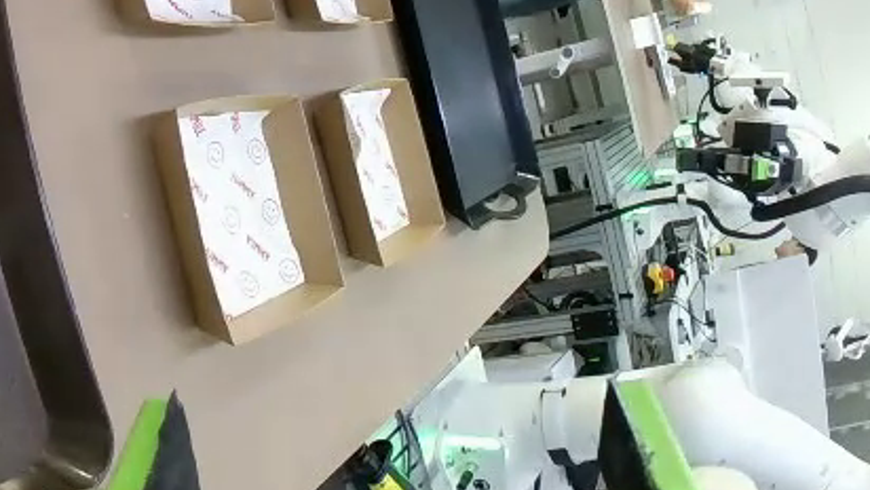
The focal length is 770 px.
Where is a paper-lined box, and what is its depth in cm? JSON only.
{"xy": [362, 186], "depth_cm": 59.4}
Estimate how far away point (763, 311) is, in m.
2.358
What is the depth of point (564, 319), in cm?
247.2
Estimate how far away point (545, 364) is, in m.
2.395
